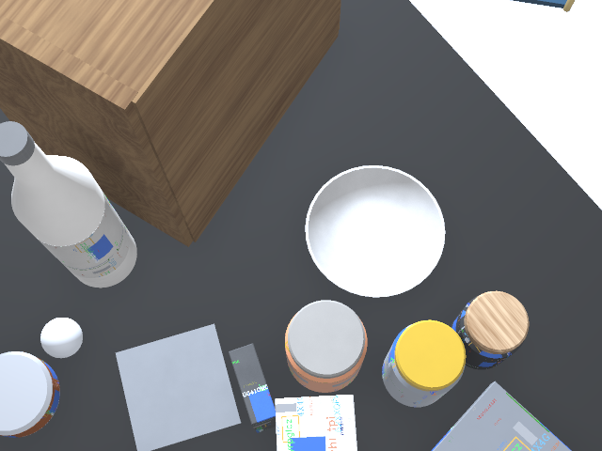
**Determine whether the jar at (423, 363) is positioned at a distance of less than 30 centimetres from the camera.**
No

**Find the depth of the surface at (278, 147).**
93.8 centimetres

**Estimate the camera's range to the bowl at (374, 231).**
89.8 centimetres

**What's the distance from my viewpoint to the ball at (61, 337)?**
82.3 centimetres

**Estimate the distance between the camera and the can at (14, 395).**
81.1 centimetres

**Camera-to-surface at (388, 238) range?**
89.5 centimetres

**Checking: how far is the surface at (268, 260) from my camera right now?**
89.2 centimetres

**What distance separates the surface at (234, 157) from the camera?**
86.7 centimetres

